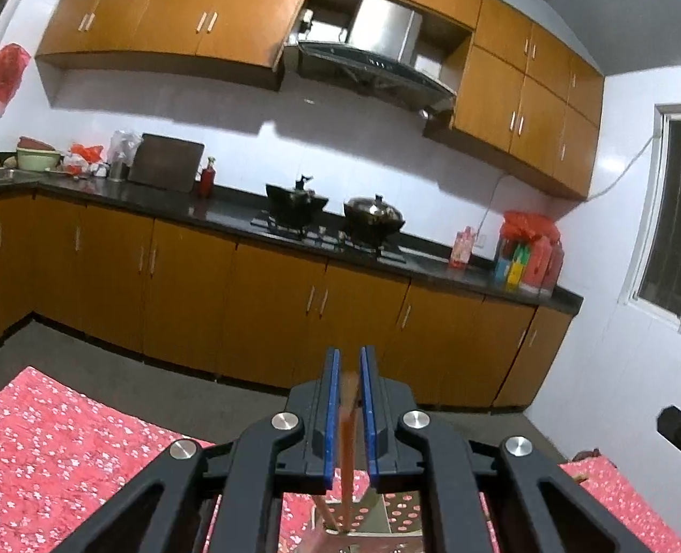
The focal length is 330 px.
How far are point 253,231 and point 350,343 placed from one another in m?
0.649

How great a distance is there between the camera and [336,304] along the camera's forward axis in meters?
1.414

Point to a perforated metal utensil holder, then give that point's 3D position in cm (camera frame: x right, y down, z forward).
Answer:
(364, 548), at (1.8, 22.6, 20.6)

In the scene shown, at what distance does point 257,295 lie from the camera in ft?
4.439

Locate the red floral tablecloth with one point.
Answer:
(28, 459)

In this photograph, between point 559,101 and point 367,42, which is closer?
point 367,42

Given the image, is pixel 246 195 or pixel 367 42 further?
pixel 246 195

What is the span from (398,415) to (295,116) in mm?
1886

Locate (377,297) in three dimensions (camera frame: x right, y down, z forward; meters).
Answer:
(0.161, 0.091, 1.433)

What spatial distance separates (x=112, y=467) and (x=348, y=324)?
1.206m

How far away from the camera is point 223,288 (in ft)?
4.339

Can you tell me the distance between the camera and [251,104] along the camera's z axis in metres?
1.640

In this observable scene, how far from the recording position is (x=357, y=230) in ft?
5.291

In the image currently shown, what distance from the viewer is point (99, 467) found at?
27.4 cm

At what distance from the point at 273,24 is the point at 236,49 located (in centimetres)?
21.1

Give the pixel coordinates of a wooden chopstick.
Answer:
[348,454]

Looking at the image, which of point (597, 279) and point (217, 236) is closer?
point (217, 236)

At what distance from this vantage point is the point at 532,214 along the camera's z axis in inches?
77.91

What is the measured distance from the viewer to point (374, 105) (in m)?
1.736

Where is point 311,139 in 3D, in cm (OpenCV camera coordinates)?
(-16.6, -76.8, 174.1)
